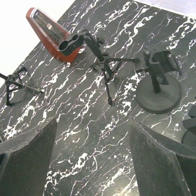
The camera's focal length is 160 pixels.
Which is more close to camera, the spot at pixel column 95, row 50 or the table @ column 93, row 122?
the spot at pixel column 95, row 50

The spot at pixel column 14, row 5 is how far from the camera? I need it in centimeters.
approximately 63.5 cm

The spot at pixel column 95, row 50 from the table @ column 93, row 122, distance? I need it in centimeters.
approximately 21.2 cm

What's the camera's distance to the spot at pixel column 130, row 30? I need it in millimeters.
approximately 549 mm

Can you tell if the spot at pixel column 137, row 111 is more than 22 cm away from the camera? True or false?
true

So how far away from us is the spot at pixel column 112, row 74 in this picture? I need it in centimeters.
approximately 48.7 cm

